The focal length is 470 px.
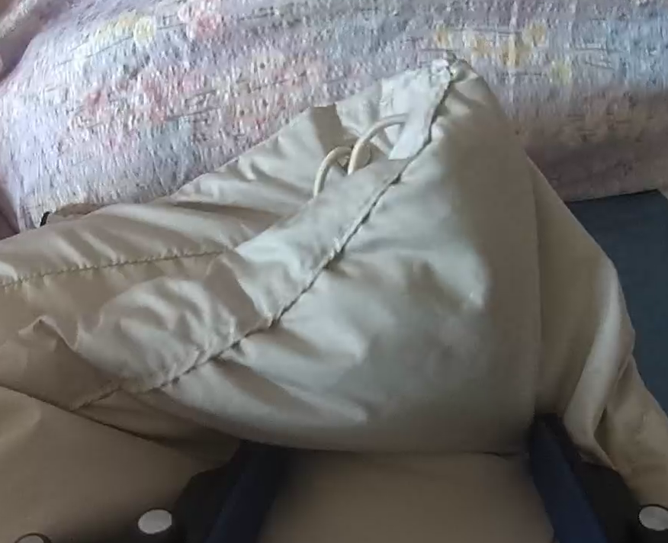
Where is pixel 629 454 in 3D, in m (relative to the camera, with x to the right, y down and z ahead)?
(0.070, 0.043, 0.089)

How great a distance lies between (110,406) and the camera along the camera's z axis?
0.319 ft

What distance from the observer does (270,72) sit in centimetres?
16.0

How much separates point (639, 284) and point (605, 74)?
0.09m

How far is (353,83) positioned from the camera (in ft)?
0.53

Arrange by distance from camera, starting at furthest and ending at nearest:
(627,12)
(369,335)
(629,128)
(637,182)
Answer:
(637,182) → (629,128) → (627,12) → (369,335)

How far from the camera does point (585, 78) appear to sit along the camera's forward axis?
0.500 ft

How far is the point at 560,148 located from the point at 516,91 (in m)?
0.04

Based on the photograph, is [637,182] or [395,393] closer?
[395,393]

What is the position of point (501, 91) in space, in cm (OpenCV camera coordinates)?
(6.0, -6.9, 15.9)

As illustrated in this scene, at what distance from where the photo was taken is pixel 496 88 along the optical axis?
0.16 metres

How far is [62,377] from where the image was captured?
9.5 centimetres

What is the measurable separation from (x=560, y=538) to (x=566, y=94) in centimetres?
15.7

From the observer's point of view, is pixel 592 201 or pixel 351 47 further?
pixel 592 201

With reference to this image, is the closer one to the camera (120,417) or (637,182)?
(120,417)

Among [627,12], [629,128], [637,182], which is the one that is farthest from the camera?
[637,182]

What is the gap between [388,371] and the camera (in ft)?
0.28

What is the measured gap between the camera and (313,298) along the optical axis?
0.09m

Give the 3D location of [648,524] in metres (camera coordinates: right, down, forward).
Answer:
(0.054, 0.045, 0.059)

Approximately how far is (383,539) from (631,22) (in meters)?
0.19

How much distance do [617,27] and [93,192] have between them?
8.94 inches

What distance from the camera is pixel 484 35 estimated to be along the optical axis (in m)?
0.15
